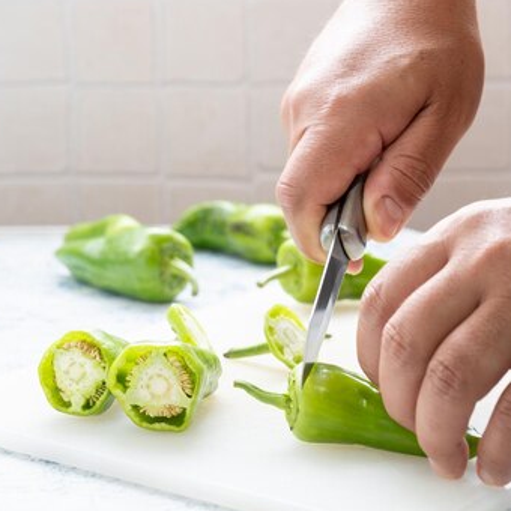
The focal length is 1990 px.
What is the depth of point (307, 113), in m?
1.056
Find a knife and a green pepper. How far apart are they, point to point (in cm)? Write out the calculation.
Knife: pixel (334, 271), depth ≈ 102.0 cm
Green pepper: pixel (340, 411), depth ≈ 95.8 cm
Difference across the image ≈ 6.6 cm
Depth difference = 102.0 − 95.8 = 6.2 cm
Straight-line distance = √(difference across the image² + depth difference²) = √(6.6² + 6.2²) = 9.1 cm
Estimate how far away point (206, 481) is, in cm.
92.5
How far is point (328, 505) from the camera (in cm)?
90.0
